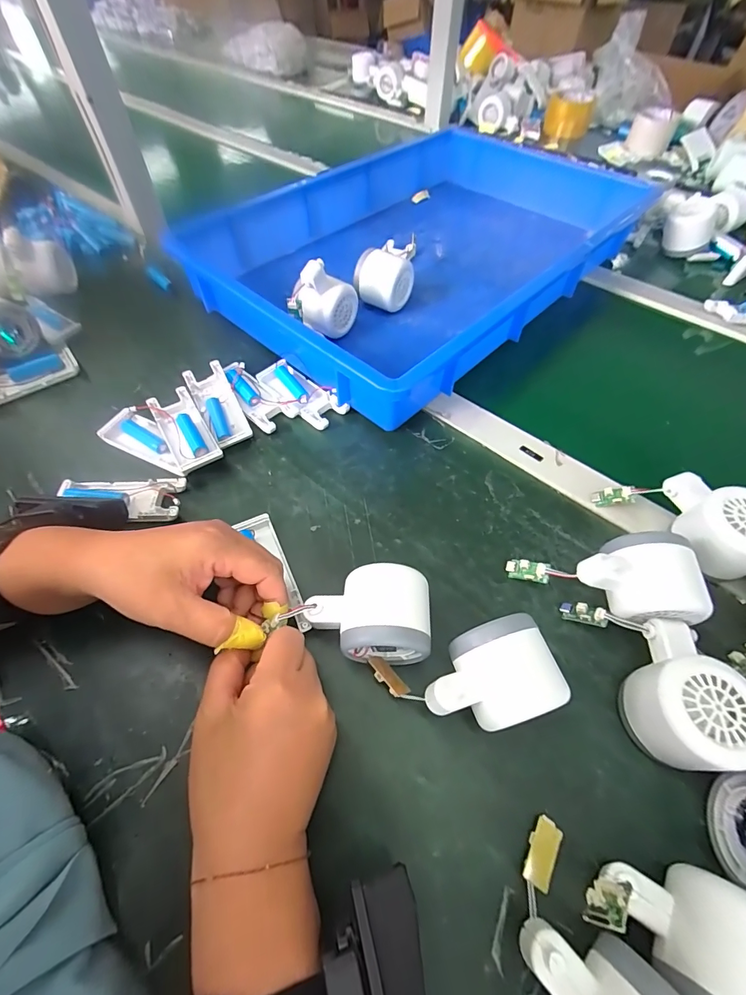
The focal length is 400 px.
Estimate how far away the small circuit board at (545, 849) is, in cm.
22.8
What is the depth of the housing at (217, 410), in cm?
40.7
